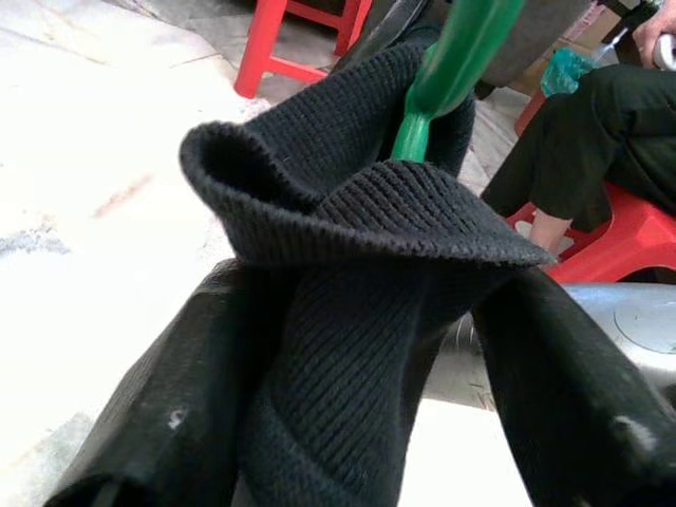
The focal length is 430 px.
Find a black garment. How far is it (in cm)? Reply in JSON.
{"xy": [611, 131], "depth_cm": 80.0}
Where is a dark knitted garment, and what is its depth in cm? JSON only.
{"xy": [393, 248], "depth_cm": 5.9}
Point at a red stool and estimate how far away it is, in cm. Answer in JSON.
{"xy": [259, 60], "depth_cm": 110.9}
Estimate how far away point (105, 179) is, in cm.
91.8
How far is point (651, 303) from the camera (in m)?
0.210
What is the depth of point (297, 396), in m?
0.061
